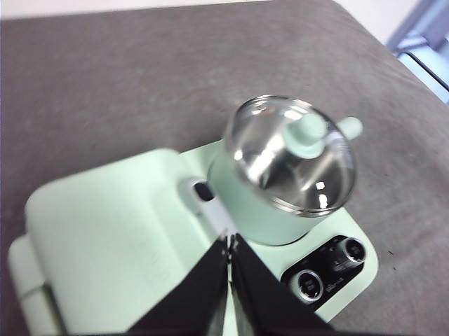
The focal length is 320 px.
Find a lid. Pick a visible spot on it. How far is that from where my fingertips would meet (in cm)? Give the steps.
Where the fingertips would meet: pixel (232, 244), depth ≈ 12.3 cm
Lid: pixel (289, 152), depth ≈ 32.7 cm
Ahead = object depth - fingertip depth = 32.7 - 12.3 = 20.4 cm
Right of the fingertips ≈ 6.0 cm
Down from the fingertips ≈ -4.6 cm
Straight-line distance = √(ahead² + right² + down²) = √(20.4² + 6.0² + (-4.6)²) = 21.8 cm
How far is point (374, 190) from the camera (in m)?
0.558
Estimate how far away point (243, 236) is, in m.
0.372
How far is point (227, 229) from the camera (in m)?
0.298
